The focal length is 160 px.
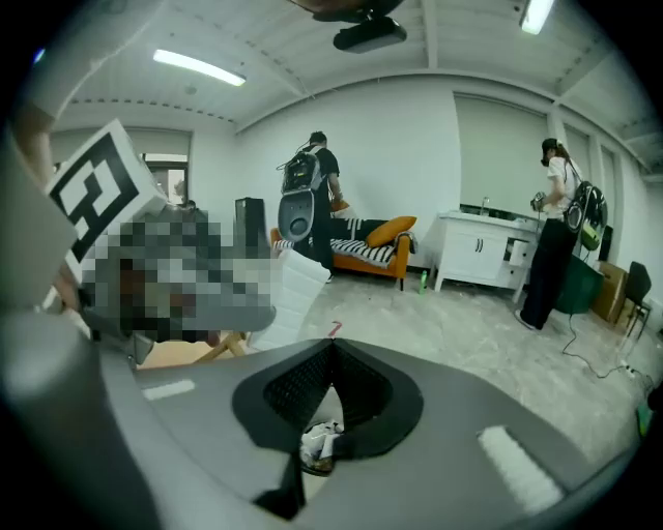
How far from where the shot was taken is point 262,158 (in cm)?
237.8

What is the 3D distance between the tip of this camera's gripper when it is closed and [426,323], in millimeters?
1096

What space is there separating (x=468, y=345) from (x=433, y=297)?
23.04 inches

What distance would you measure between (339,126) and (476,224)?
78.79 inches

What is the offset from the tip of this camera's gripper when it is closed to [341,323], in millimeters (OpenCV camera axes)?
(60, 334, 877)

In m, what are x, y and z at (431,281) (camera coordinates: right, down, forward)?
(1.094, 0.185, 1.569)

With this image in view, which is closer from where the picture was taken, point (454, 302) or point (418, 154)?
point (454, 302)

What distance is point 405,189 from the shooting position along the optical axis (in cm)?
161.4

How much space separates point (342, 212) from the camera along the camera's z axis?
2052mm

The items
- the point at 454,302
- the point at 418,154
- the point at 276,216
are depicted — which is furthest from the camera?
the point at 276,216

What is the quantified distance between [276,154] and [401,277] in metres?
2.693

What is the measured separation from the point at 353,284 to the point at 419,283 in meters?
0.705

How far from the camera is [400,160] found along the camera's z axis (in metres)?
1.534

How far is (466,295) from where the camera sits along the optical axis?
122.1 centimetres

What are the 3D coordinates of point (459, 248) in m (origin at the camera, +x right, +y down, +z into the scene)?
(1.116, -0.138, 1.159)

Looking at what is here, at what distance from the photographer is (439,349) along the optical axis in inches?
27.85

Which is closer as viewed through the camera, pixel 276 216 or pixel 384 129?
pixel 384 129

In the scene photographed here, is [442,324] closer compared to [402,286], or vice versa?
[442,324]

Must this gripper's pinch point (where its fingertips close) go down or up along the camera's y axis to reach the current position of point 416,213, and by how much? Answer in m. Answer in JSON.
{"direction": "up", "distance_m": 0.639}

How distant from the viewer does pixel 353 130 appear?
1643 millimetres

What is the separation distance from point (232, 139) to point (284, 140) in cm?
145.5

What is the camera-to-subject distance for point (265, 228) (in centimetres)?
280.2

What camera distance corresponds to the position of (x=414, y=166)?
4.866ft

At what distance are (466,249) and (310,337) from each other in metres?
1.451

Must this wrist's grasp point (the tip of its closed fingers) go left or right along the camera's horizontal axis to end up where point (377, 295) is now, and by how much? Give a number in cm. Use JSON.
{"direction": "right", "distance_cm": 39.4}

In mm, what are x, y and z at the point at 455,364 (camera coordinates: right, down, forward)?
(620, 512, 591)

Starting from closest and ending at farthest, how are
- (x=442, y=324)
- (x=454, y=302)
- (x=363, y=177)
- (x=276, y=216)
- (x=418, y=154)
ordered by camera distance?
(x=442, y=324) < (x=454, y=302) < (x=418, y=154) < (x=363, y=177) < (x=276, y=216)
